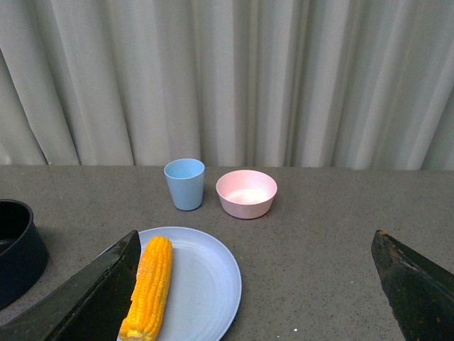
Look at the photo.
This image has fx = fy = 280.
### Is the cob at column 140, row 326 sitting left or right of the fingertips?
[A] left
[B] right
[A]

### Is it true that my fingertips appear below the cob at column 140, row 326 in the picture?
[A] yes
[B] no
[B]

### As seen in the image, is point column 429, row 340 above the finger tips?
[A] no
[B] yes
[A]

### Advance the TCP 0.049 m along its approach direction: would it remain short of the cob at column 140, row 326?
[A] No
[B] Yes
[B]

